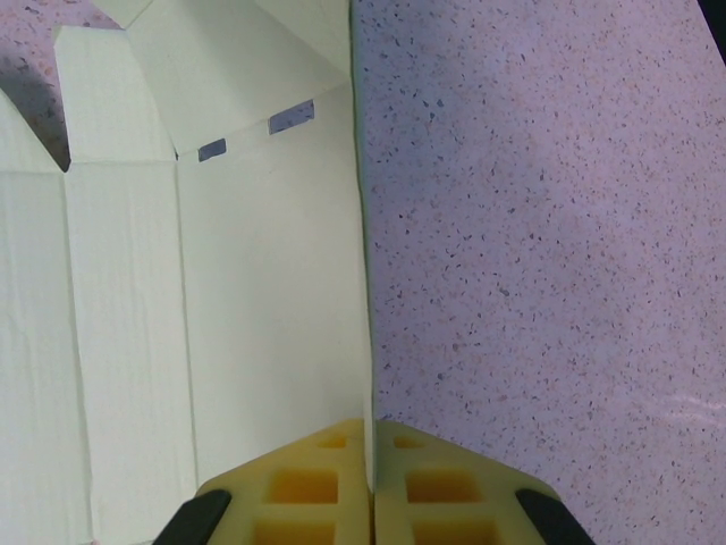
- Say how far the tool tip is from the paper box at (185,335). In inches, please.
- 4.8 inches.
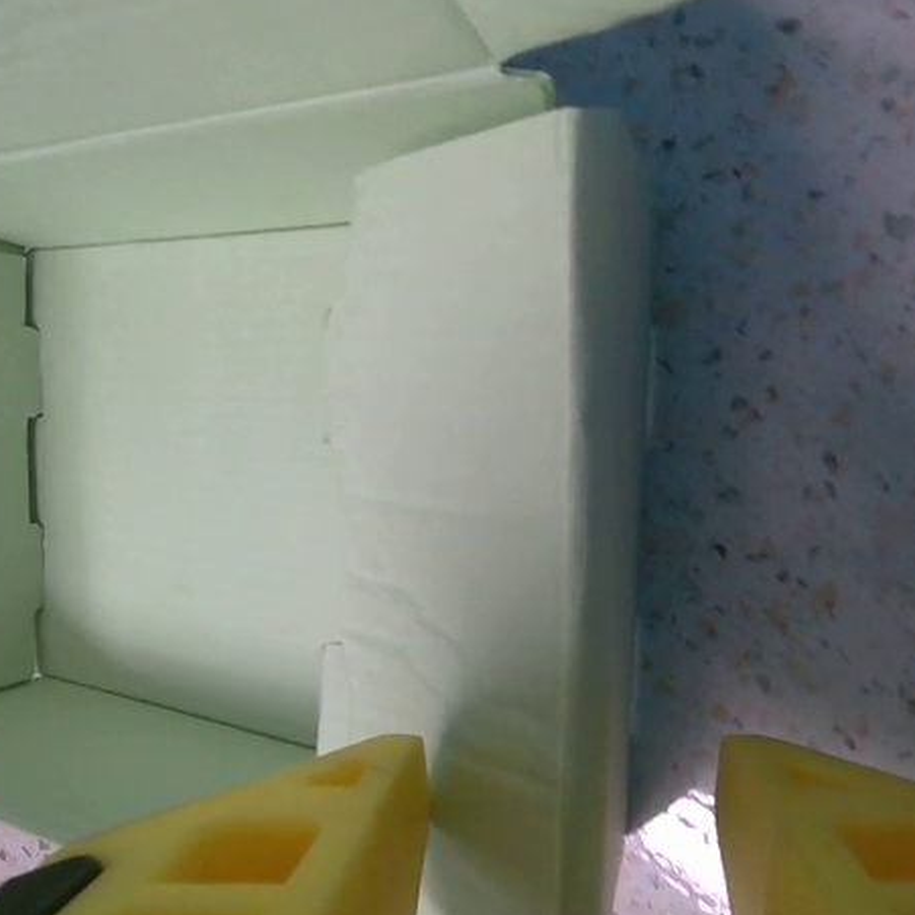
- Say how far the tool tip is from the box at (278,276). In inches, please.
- 4.2 inches.
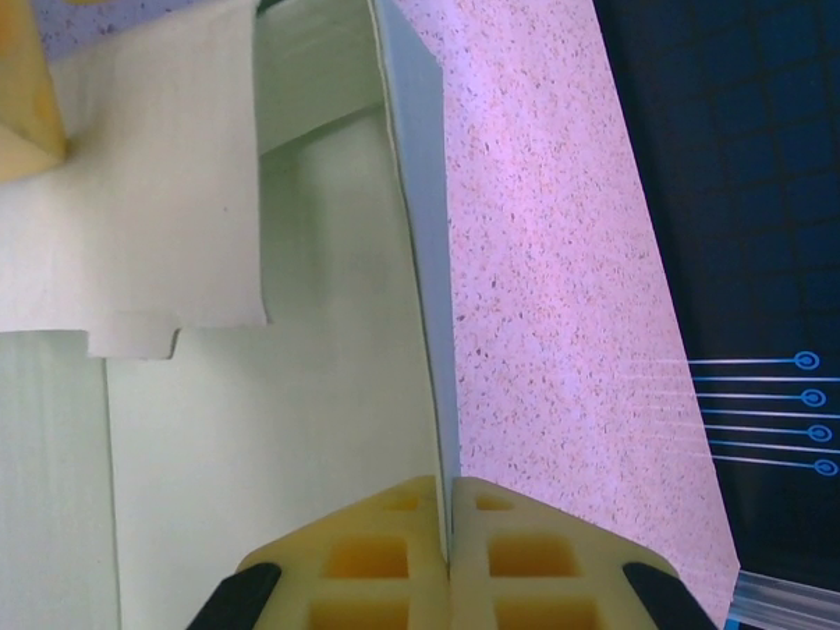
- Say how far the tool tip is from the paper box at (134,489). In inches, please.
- 3.6 inches.
